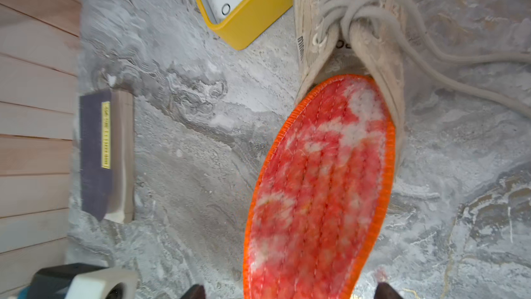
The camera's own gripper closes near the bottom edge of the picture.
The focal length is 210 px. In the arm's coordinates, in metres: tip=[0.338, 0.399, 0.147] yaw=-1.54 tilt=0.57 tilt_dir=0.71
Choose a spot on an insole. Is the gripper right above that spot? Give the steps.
Insole: pixel (315, 218)
Where the gripper would land: (300, 284)
Offset right in the picture ~ 0.004 m
Offset up in the picture ~ 0.029 m
Picture right, in the arm's axes = (cos(yaw), sin(yaw)) = (cos(-1.54), sin(-1.54)) = (0.031, -1.000)
Picture up, in the arm's axes = (-sin(yaw), cos(yaw)) = (1.000, 0.031)
Move = offset right * picture right + offset up * picture up = 0.004 * (0.031, -1.000) + 0.029 * (1.000, 0.031) = (0.029, -0.003) m
Goal = tip + move = (0.338, 0.399) + (0.029, -0.003) = (0.367, 0.396) m
Distance to move = sqrt(0.029**2 + (-0.003)**2) = 0.029 m
Lined up (within 0.02 m)? 0.029 >= 0.02, so no
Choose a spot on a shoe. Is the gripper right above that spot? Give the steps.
Shoe: pixel (329, 44)
Where the gripper would land: (300, 284)
Offset right in the picture ~ 0.006 m
Offset up in the picture ~ 0.123 m
Picture right, in the arm's axes = (cos(yaw), sin(yaw)) = (cos(-1.54), sin(-1.54)) = (0.031, -1.000)
Picture up, in the arm's axes = (-sin(yaw), cos(yaw)) = (1.000, 0.031)
Move = offset right * picture right + offset up * picture up = 0.006 * (0.031, -1.000) + 0.123 * (1.000, 0.031) = (0.123, -0.002) m
Goal = tip + move = (0.338, 0.399) + (0.123, -0.002) = (0.461, 0.397) m
Distance to move = sqrt(0.123**2 + (-0.002)**2) = 0.123 m
Lined up (within 0.02 m)? 0.123 >= 0.02, so no
